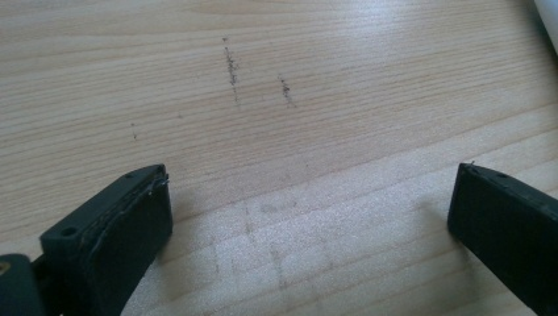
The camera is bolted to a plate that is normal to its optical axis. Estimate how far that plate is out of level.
Approximately 26 deg.

